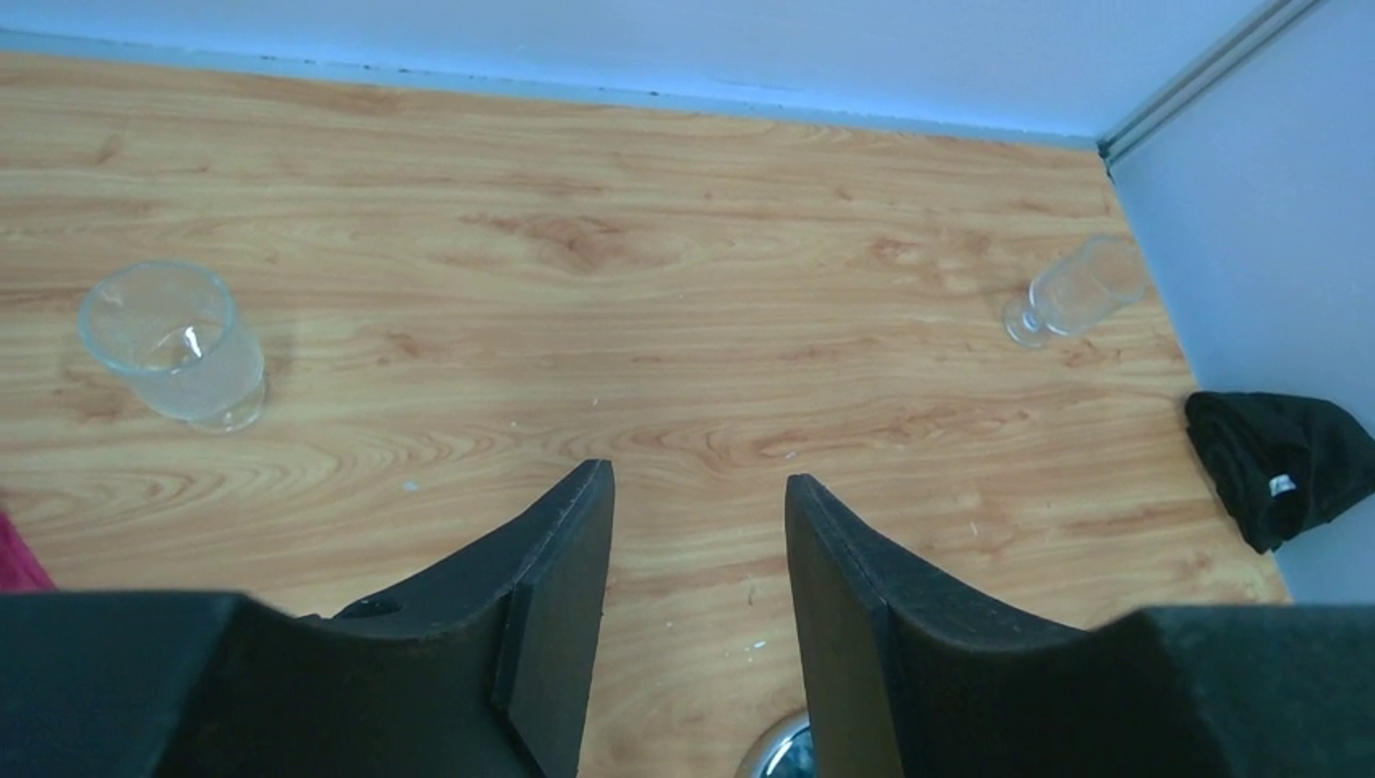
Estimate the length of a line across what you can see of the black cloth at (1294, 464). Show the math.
Physical span ~ 14.0 cm
Endpoints: (1259, 394), (1323, 523)
Span in pixels = sqrt((1323 - 1259)**2 + (523 - 394)**2) = 144 px
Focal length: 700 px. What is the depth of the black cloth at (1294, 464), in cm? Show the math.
Distance = focal length * physical span / span in pixels = 700 * 14.0 / 144 = 68.1 cm
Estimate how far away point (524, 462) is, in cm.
50.8
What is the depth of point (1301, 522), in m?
0.686
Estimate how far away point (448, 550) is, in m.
0.471
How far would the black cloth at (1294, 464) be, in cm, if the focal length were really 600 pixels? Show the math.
Distance = focal length * physical span / span in pixels = 600 * 14.0 / 144 = 58.3 cm
